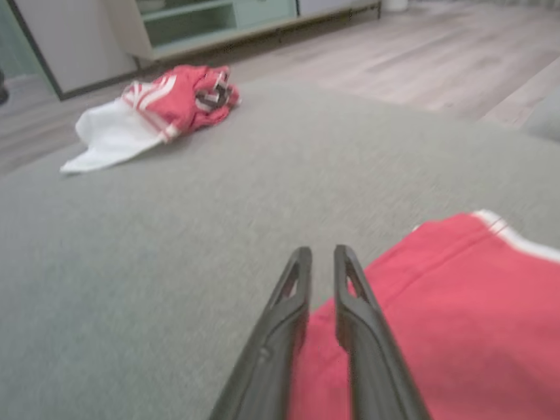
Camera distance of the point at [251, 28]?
2.053 metres.

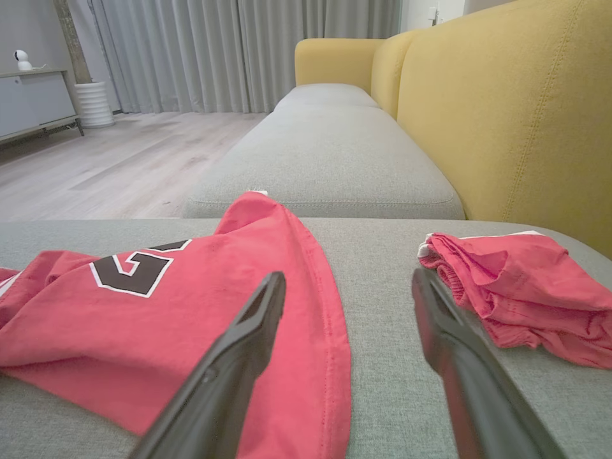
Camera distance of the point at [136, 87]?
3.706 metres.

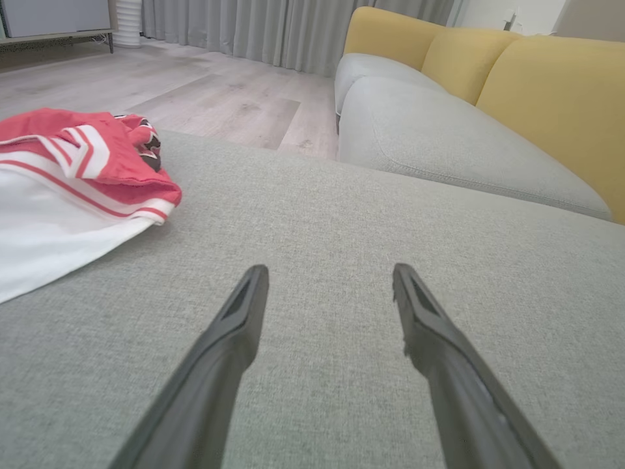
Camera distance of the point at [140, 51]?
2.707 metres.

